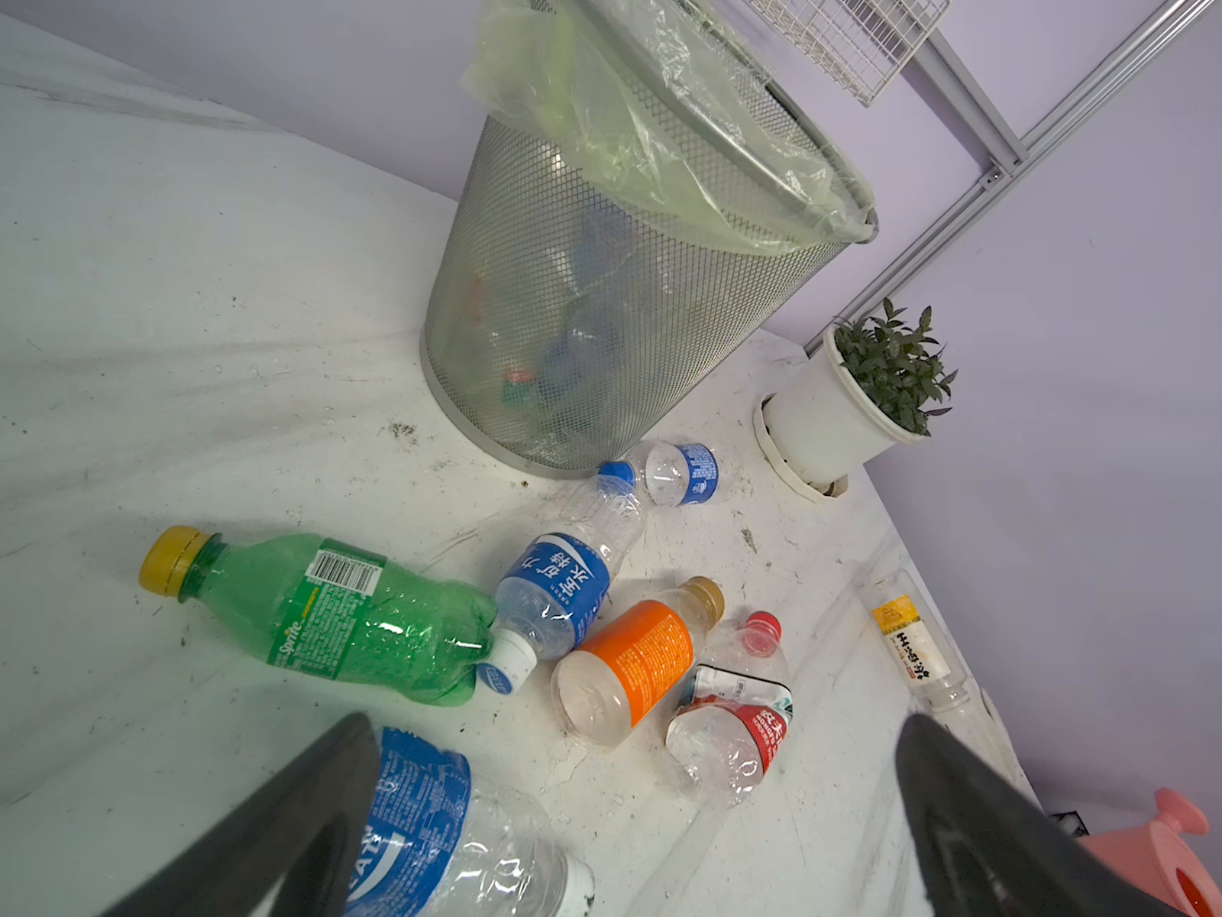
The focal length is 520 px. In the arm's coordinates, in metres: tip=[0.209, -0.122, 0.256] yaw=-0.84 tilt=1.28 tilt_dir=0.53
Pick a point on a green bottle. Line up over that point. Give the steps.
Green bottle: pixel (335, 612)
Going straight down, the gripper lands at: (380, 872)
Error right in the picture ~ -0.050 m
Error up in the picture ~ 0.091 m
Picture right, in the arm's axes = (cos(yaw), sin(yaw)) = (cos(-0.84), sin(-0.84)) = (0.667, -0.745)
Picture up, in the arm's axes = (-sin(yaw), cos(yaw)) = (0.745, 0.667)
Move = error right * picture right + error up * picture up = -0.050 * (0.667, -0.745) + 0.091 * (0.745, 0.667) = (0.034, 0.098) m
Target = tip + move = (0.209, -0.122) + (0.034, 0.098) = (0.243, -0.024) m
Distance to move = sqrt(0.034**2 + 0.098**2) = 0.104 m
Lined up before moving (within 0.02 m)? 0.104 >= 0.02, so no
